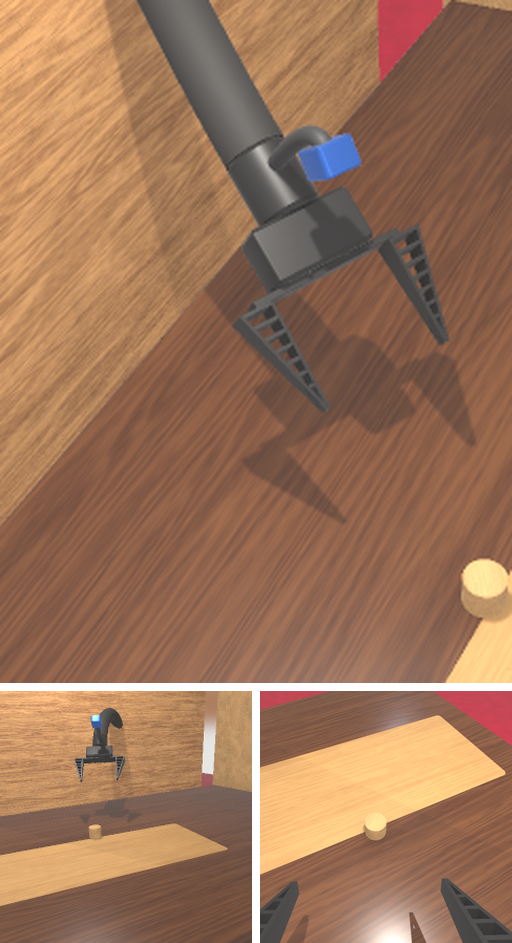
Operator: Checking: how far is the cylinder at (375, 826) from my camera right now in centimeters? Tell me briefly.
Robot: Roughly 31.8cm.
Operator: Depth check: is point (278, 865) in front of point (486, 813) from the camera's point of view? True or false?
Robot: True.
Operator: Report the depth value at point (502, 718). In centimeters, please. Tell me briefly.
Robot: The depth is 179.3cm.
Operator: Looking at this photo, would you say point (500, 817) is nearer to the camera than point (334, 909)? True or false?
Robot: False.
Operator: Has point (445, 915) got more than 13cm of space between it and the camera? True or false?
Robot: True.
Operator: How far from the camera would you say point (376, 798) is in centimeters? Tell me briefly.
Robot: 38.7cm.
